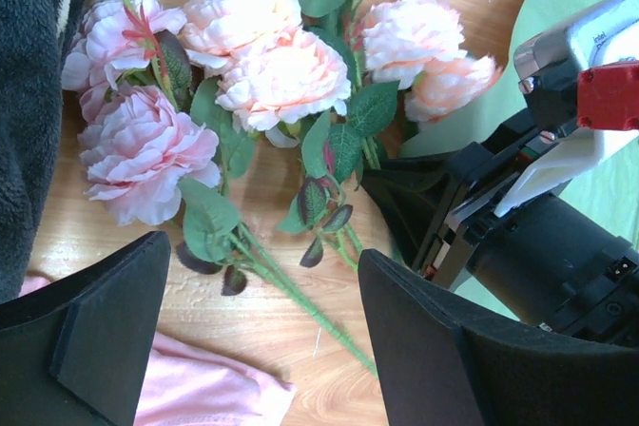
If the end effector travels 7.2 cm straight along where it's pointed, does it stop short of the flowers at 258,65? Yep.
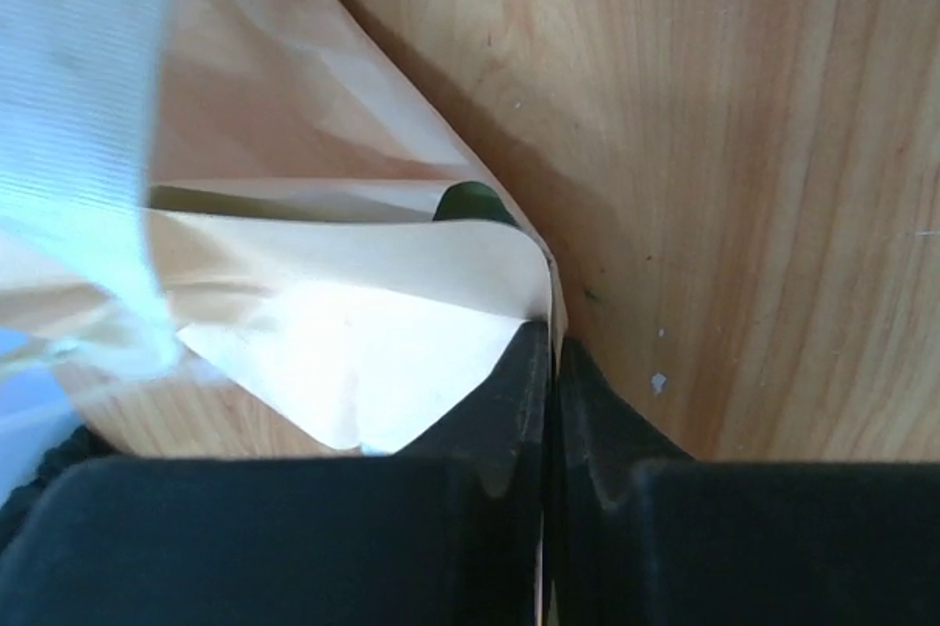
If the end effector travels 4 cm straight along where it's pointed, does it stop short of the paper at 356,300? Nope.
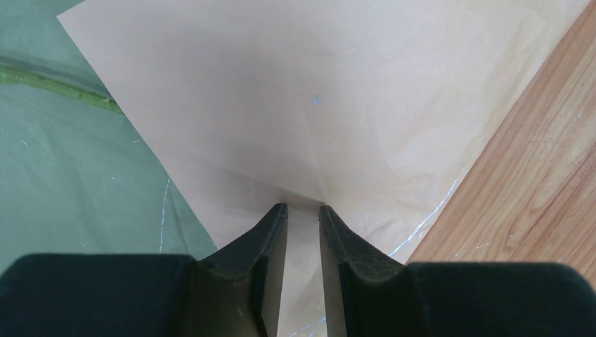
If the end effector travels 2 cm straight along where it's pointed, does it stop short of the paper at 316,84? Yep.
